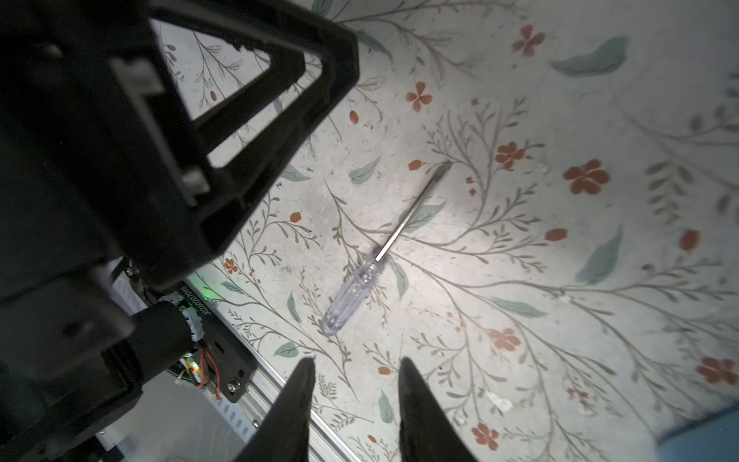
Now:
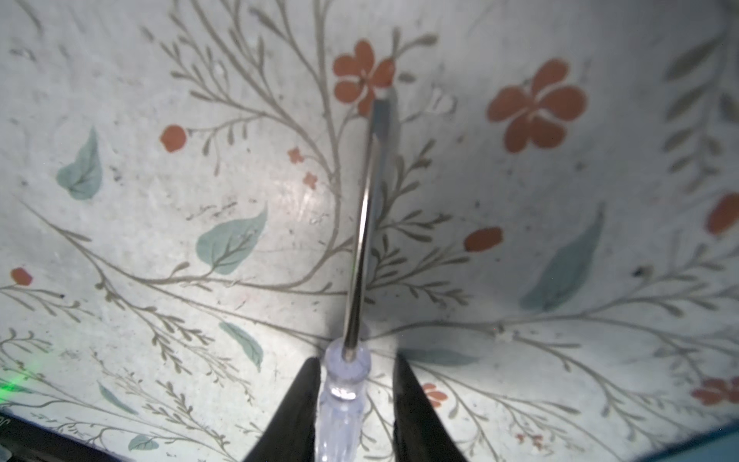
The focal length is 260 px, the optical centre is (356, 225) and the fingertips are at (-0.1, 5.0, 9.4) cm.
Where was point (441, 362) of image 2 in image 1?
[520, 312]
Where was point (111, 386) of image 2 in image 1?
[297, 297]
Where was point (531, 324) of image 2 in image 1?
[581, 292]
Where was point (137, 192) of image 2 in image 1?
[384, 184]
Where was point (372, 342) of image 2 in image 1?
[478, 290]
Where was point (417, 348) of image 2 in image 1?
[506, 299]
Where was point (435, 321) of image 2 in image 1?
[522, 281]
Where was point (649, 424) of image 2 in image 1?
[670, 395]
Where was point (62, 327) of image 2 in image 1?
[296, 250]
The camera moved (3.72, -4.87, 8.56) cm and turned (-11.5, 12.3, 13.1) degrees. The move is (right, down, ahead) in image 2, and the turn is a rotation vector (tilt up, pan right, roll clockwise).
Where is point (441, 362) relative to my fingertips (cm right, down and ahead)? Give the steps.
Match in image 1: (520, 312)
Lens distortion: small
Without the rotation = (520, 312) rotated by (11.5, -12.3, -13.1) degrees = (454, 223)
Parallax in y = 223 - 362 = -139 px
Pixels from centre = 223 - 225 = -2 px
Depth = (focal length * move down - pixels from centre * move ahead) / parallax = (260 * (-4.87) - (-2) * 8.56) / (-139) = (-1266.2 - (-17.12)) / (-139) = -1249.08 / (-139) = 9.0 cm
Right of the camera ~ 3.0 cm
Down from the camera ~ 4.4 cm
Offset = (right, down, depth) - fingertips = (3.0, 4.4, 9.0) - (-0.1, 5.0, 9.4) = (3.1, -0.6, -0.4) cm
Between the fingers? maybe
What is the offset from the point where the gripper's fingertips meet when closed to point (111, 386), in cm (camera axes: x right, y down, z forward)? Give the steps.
Match in image 1: (297, 297)
Lens distortion: small
Without the rotation = (297, 297) rotated by (11.5, -12.3, -13.1) degrees = (251, 264)
Parallax in x = 251 - 111 = 140 px
Pixels from centre = 251 - 356 = -105 px
Depth = (focal length * move right - pixels from centre * move ahead) / parallax = (260 * 3.72 - (-105) * 8.56) / 140 = (967.2 - (-898.8)) / 140 = 1866 / 140 = 13.3 cm
Right of the camera ~ -12.6 cm
Down from the camera ~ 7.7 cm
Offset = (right, down, depth) - fingertips = (-12.6, 7.7, 13.3) - (-0.1, 5.0, 9.4) = (-12.5, 2.7, 3.9) cm
Between the fingers? no
